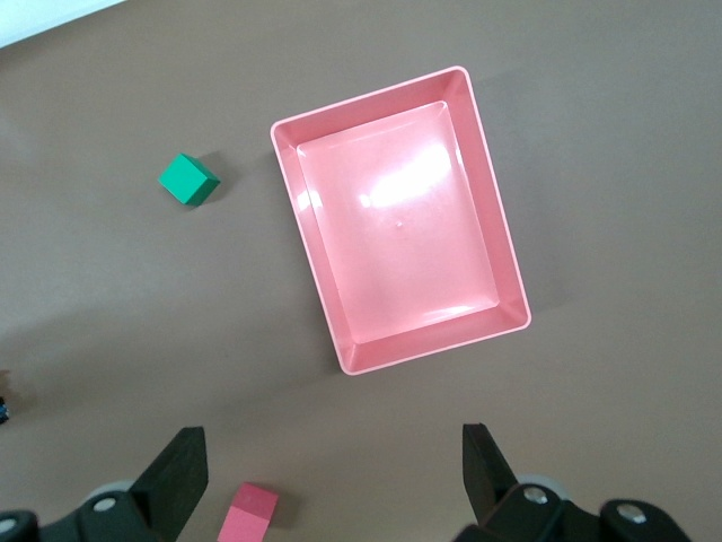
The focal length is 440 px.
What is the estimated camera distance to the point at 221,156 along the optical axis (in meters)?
0.615

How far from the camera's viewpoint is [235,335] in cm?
64.5

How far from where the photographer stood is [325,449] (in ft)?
2.164

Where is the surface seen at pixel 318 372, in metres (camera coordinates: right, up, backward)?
(-0.067, -0.147, -0.646)

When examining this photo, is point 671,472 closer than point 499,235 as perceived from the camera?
No

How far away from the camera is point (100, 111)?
2.015 ft

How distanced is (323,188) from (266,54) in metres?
0.197

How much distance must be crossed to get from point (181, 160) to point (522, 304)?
1.549 ft

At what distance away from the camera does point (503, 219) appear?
515mm

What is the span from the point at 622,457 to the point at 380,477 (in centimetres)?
36.0

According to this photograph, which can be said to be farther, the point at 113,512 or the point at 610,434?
the point at 610,434

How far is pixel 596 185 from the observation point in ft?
1.961

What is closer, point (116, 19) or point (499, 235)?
point (499, 235)

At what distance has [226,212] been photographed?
24.59 inches

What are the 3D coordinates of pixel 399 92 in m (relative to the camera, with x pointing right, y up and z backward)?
(0.042, 0.212, -0.510)

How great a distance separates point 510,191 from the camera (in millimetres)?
603

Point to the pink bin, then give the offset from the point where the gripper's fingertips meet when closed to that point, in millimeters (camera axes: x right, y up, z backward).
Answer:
(401, 267), offset (64, 68, -458)

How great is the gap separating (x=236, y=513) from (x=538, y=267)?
0.552 m
